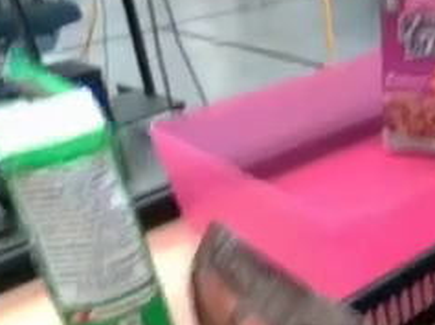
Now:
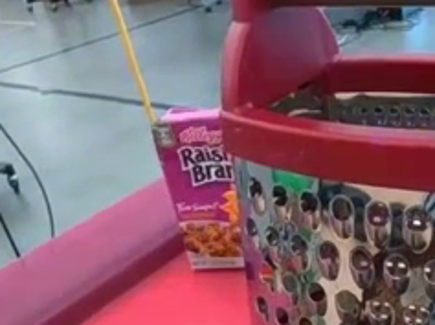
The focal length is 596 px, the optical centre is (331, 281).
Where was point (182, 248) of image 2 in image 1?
[380, 127]
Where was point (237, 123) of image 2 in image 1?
out of view
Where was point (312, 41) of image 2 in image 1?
out of view
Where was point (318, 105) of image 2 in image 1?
out of view
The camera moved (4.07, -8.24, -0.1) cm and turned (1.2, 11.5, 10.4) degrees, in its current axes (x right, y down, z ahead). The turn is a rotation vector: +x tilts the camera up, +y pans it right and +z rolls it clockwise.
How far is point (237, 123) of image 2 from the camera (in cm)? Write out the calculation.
In image 1: out of view, so can't triangulate
Depth ≈ 19.6 cm
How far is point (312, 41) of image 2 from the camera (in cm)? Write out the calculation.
In image 1: out of view, so can't triangulate
Depth ≈ 22.3 cm
